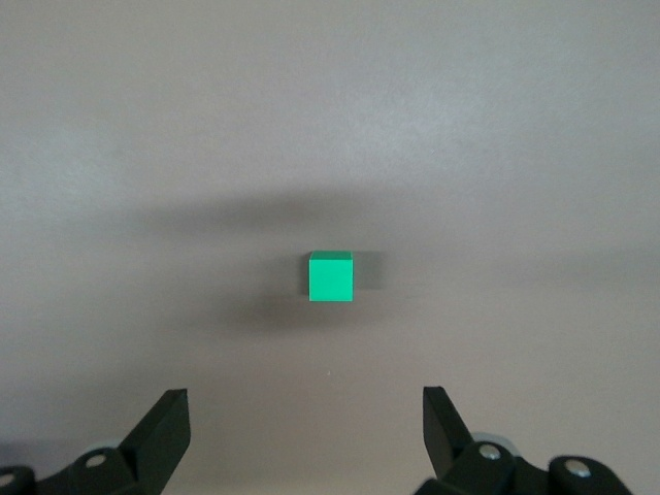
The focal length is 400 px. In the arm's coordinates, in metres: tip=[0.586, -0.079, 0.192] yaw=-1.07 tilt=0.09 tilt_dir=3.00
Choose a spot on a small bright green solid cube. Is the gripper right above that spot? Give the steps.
Small bright green solid cube: pixel (331, 267)
Going straight down, the gripper lands at: (328, 283)
Offset right in the picture: about 0.003 m
Offset up in the picture: about 0.013 m
Picture right, in the arm's axes = (cos(yaw), sin(yaw)) = (cos(-1.07), sin(-1.07)) = (0.480, -0.877)
Picture up, in the arm's axes = (-sin(yaw), cos(yaw)) = (0.877, 0.480)
Move = offset right * picture right + offset up * picture up = 0.003 * (0.480, -0.877) + 0.013 * (0.877, 0.480) = (0.013, 0.004) m
New position = tip + move = (0.586, -0.079) + (0.013, 0.004) = (0.599, -0.075) m
Length of the move = sqrt(0.013^2 + 0.004^2) = 0.014 m
Lined up (within 0.02 m)? 0.014 < 0.02, so yes
